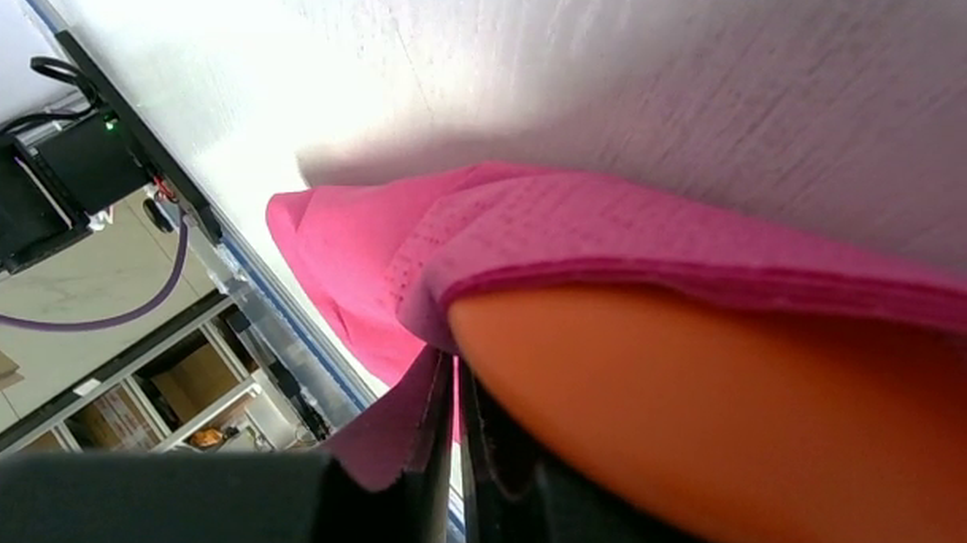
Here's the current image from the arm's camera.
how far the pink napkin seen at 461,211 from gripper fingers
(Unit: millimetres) 57 millimetres
